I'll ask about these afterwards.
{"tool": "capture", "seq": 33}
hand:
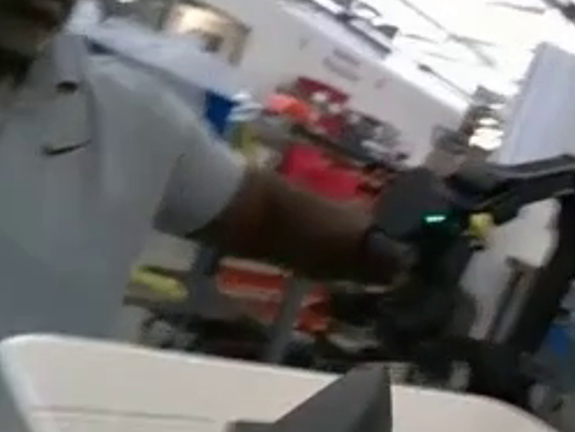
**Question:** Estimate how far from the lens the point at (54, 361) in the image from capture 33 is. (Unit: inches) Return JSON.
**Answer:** {"answer_in": 12.0}

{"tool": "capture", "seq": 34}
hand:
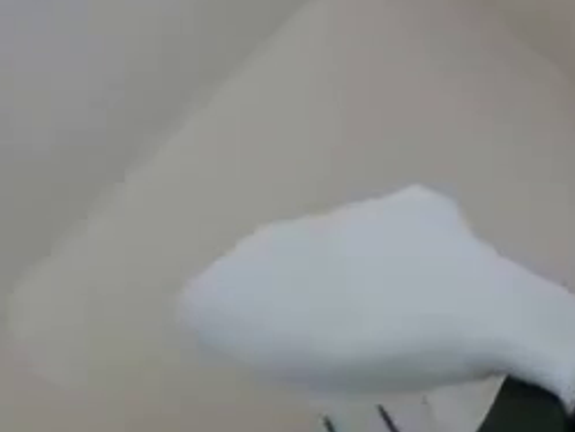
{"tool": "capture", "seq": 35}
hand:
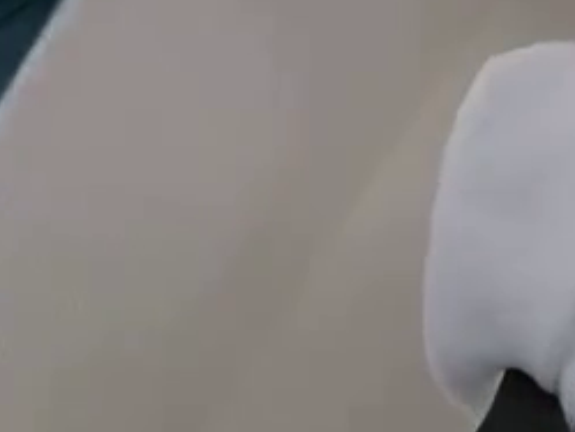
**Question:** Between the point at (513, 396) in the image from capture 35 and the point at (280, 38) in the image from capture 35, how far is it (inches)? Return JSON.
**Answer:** {"answer_in": 7.0}

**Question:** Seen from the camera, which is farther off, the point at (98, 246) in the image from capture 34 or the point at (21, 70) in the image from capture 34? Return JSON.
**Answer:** {"answer": "point at (98, 246) in the image from capture 34"}

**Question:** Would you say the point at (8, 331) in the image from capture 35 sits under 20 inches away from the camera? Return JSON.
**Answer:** {"answer": true}

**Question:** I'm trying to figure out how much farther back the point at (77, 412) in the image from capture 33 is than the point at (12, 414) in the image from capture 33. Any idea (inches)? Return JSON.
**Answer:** {"answer_in": 2.3}

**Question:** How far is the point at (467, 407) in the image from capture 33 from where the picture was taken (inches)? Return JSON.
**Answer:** {"answer_in": 17.4}

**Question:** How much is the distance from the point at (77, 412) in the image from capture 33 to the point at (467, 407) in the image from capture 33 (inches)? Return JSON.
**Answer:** {"answer_in": 9.1}

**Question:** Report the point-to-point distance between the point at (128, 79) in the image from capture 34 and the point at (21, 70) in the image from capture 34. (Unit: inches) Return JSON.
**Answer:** {"answer_in": 1.8}

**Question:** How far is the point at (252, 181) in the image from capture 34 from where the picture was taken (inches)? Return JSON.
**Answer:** {"answer_in": 14.0}

